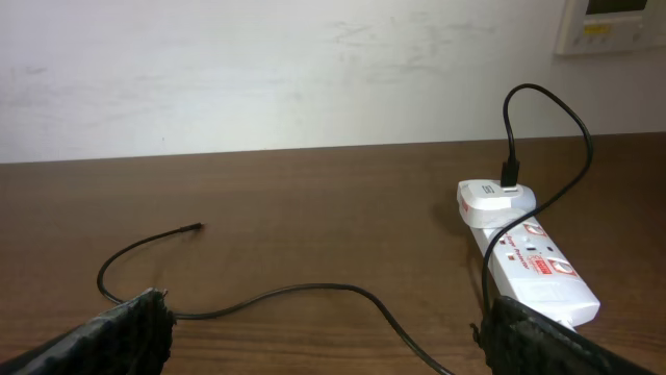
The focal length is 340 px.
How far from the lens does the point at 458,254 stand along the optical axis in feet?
1.156

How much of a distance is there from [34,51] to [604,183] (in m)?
0.903

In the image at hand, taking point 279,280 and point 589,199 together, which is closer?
point 279,280

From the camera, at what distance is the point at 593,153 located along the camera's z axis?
1.735ft

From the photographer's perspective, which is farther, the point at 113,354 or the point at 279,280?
the point at 279,280

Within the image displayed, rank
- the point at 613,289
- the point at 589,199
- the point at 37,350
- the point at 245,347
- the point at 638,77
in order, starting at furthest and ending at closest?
1. the point at 638,77
2. the point at 589,199
3. the point at 613,289
4. the point at 245,347
5. the point at 37,350

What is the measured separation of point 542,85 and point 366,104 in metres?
0.290

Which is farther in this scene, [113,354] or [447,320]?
[447,320]

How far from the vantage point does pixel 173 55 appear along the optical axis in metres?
0.557

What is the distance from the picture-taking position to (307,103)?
0.588 m

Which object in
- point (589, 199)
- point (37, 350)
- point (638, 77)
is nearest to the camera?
point (37, 350)

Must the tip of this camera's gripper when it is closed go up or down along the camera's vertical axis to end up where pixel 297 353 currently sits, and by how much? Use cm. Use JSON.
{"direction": "down", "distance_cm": 9.8}

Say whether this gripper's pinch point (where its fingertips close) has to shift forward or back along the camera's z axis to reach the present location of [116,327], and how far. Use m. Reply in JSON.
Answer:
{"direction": "back", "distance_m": 0.022}

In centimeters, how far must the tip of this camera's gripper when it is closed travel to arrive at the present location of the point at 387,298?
23.1

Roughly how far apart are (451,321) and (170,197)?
0.420 metres

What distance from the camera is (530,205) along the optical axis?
33.6 cm

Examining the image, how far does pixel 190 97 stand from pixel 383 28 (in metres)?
0.346

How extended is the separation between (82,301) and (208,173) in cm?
27.2

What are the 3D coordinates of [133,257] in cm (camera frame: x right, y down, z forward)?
(-22.6, 8.2, 38.7)

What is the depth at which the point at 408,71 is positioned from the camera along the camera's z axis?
55.3 cm

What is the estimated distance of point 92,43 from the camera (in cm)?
55.4

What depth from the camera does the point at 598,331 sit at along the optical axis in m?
0.264

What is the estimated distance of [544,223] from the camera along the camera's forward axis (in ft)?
1.270

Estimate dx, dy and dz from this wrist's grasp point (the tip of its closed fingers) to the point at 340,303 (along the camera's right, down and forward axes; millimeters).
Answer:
(10, 72, 213)

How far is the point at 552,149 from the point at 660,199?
0.548ft

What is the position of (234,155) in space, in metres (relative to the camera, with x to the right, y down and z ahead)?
(-0.176, -0.057, 0.623)

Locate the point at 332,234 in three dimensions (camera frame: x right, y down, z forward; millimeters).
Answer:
(3, 57, 398)
